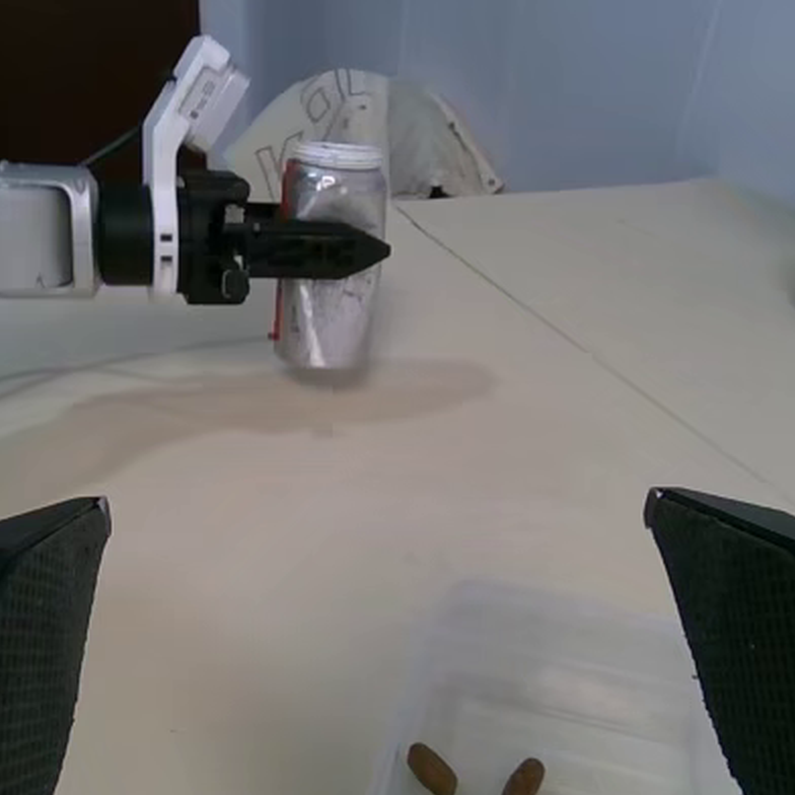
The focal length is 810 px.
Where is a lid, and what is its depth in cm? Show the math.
Location: (321, 155)
Edge pixels: (293, 152), (382, 159)
Apparent span = sqrt((382 - 293)^2 + (159 - 152)^2) = 89 px
True span ≈ 4.3 cm
Depth = focal length * true span / apparent span = 810 * 4.3 / 89 = 39.1 cm
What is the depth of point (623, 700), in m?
0.27
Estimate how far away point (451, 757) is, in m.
0.25
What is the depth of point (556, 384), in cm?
46.9
